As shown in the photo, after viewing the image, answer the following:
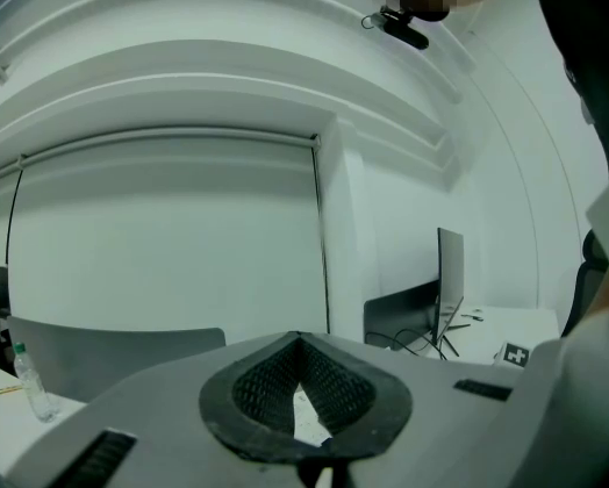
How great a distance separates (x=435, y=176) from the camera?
1.021 meters

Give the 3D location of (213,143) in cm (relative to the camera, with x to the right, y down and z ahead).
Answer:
(-40.2, -45.0, 66.4)

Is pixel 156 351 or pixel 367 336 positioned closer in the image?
pixel 156 351

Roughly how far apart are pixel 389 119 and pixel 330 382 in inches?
50.19

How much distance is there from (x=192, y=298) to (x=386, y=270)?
79.1 centimetres

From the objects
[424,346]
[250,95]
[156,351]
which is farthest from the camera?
[424,346]

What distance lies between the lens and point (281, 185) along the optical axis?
0.771m

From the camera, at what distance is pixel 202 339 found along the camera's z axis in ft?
1.146

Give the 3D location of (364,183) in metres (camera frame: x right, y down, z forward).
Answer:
(0.249, -0.254, 0.689)

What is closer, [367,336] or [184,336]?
[184,336]

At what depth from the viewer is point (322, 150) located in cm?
82.1

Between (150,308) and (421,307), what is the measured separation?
1109mm

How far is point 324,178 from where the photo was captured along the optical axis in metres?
0.813

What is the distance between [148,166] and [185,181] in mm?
191

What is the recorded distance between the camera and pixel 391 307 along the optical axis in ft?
1.917

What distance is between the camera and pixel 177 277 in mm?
564

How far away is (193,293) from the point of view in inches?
22.90

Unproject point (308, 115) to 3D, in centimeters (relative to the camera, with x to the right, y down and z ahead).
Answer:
(2.1, -58.2, 69.2)

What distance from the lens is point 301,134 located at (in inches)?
31.99

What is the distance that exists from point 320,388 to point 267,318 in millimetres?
673

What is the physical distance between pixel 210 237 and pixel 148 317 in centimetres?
40.4

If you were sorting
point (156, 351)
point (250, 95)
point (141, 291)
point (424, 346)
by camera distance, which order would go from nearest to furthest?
point (156, 351), point (141, 291), point (250, 95), point (424, 346)

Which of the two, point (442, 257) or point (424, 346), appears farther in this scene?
point (424, 346)
